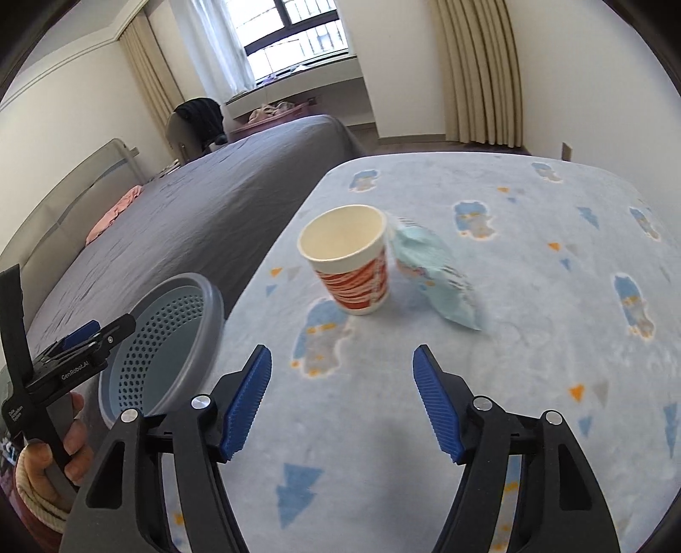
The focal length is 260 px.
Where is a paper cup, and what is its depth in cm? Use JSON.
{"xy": [344, 244], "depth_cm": 23.0}
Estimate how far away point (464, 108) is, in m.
1.214
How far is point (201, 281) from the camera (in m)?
0.320
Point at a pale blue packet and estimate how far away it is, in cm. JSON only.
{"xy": [422, 254], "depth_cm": 15.2}
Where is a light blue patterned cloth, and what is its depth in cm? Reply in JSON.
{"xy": [353, 456], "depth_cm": 16.0}
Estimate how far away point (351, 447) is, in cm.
16.5
